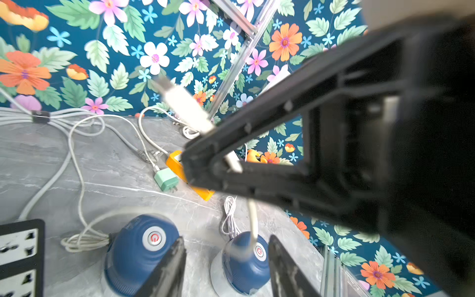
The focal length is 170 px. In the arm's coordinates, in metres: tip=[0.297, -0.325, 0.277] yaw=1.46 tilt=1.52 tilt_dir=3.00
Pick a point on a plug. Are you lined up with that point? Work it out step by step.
Plug: at (165, 177)
Spot straight below the gripper: (229, 243)
Offset right in the image: about -0.042 m
Offset up in the image: about 0.264 m
Image right, in the arm's axes = (cos(yaw), sin(yaw)) = (cos(1.46), sin(1.46)) = (0.111, 0.994)
Image up, in the arm's axes = (-sin(yaw), cos(yaw)) = (-0.994, 0.111)
Move = offset right * image right + offset up * image up = -0.042 * (0.111, 0.994) + 0.264 * (-0.994, 0.111) = (-0.267, -0.012) m
Goal = tip + move = (0.297, -0.325) + (-0.267, -0.012) = (0.030, -0.337) m
Length of the move = sqrt((-0.267)^2 + (-0.012)^2) = 0.267 m
Lined up (within 0.02 m)? 0.267 >= 0.02, so no
